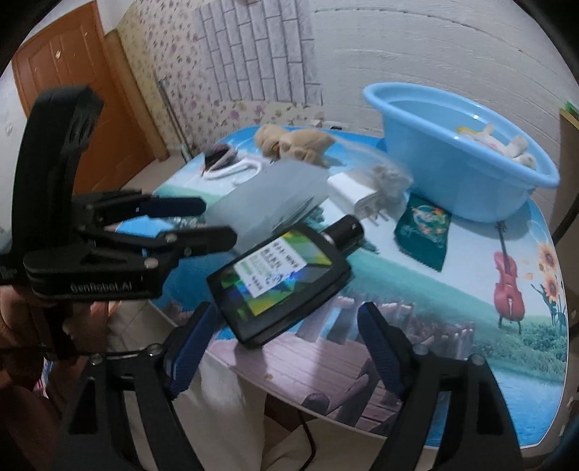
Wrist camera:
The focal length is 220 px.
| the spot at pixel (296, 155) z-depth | 0.233 meters |
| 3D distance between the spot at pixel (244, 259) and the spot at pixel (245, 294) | 0.029 meters |
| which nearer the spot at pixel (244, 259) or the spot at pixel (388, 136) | the spot at pixel (244, 259) |
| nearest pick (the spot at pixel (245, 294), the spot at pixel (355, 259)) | the spot at pixel (245, 294) |
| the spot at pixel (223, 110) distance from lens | 1.033 meters |
